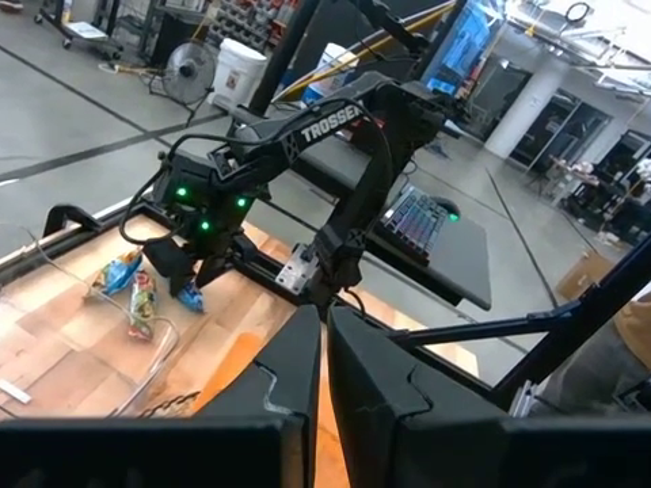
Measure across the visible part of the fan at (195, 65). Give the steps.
Real size ≈ 53.9 cm
Opposite edges: (172, 99), (208, 47)
Size in the image = sqrt((208 - 172)^2 + (99 - 47)^2) = 63 px
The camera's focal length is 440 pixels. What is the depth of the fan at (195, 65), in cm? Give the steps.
Depth = focal length * real size / size in the image = 440 * 53.9 / 63 = 376.4 cm
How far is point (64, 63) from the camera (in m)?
3.591
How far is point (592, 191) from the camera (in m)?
4.987
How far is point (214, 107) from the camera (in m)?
4.042
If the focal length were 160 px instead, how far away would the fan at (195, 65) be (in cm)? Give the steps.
Depth = focal length * real size / size in the image = 160 * 53.9 / 63 = 136.9 cm
